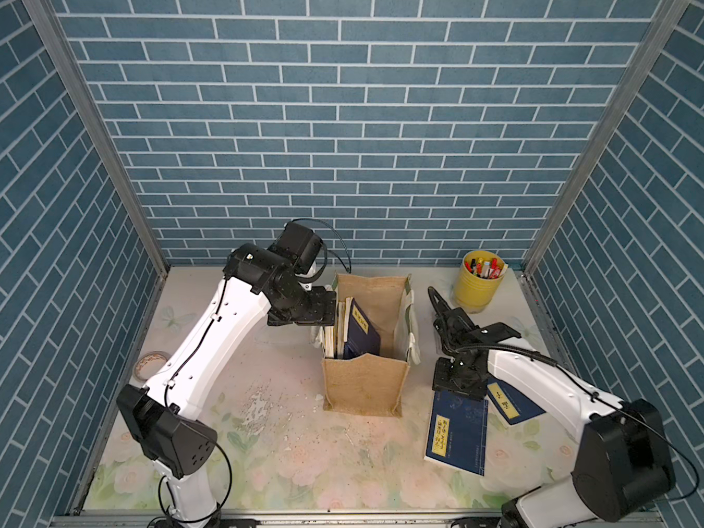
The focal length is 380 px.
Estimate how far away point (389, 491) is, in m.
0.817
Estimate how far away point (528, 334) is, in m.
1.080
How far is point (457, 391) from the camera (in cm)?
77.1
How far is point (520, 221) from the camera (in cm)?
114.4
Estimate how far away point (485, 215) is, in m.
1.126
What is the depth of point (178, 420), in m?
0.431
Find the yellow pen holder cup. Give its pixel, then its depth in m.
(482, 272), 1.065 m
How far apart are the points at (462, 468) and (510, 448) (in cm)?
13.3
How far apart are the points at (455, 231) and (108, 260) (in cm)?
96.9
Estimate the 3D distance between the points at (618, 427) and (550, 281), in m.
0.795
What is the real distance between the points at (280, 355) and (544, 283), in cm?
84.8
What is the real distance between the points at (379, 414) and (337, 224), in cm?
56.1
